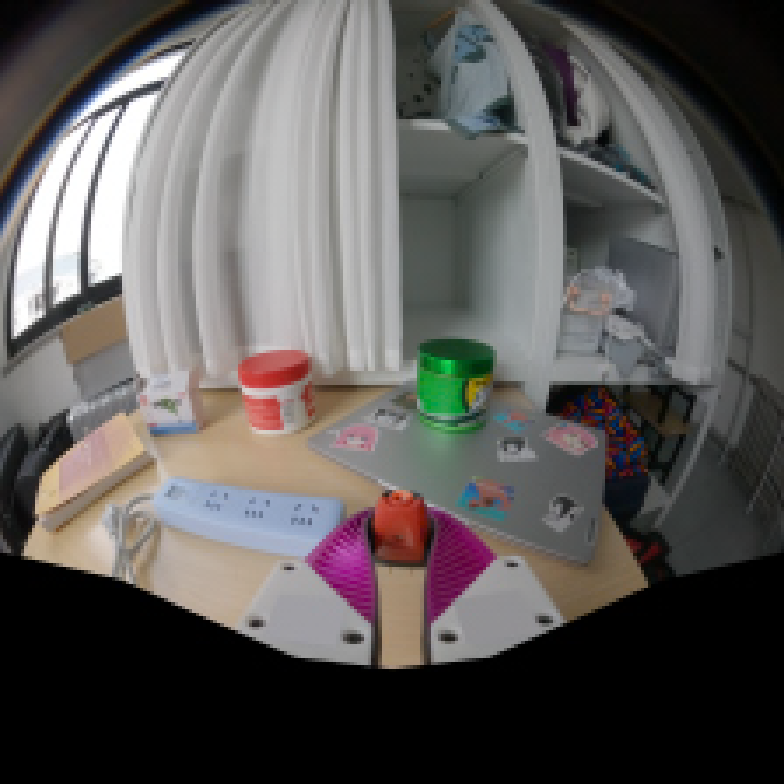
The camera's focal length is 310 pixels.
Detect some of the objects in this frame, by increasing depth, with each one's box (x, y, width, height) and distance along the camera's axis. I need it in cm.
1. white power strip: [154, 476, 189, 80], 20.3 cm
2. gray laptop: [308, 382, 298, 182], 25.7 cm
3. green jar: [416, 340, 81, 94], 31.8 cm
4. white jar with red lid: [238, 350, 77, 84], 34.2 cm
5. cardboard box: [140, 371, 66, 63], 34.7 cm
6. colorful bag: [560, 388, 88, 92], 55.6 cm

